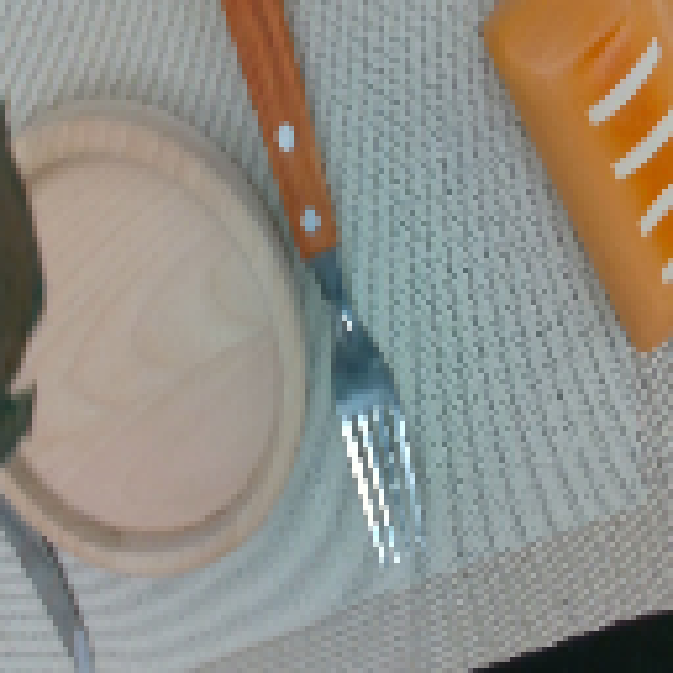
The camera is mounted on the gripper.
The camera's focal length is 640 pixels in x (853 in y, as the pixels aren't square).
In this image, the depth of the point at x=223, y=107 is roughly 21.5 cm.
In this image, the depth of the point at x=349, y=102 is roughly 21.1 cm.
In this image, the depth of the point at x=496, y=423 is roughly 24.3 cm.
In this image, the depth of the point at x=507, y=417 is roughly 24.2 cm.
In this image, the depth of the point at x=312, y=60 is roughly 20.6 cm.
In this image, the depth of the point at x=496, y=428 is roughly 24.4 cm.
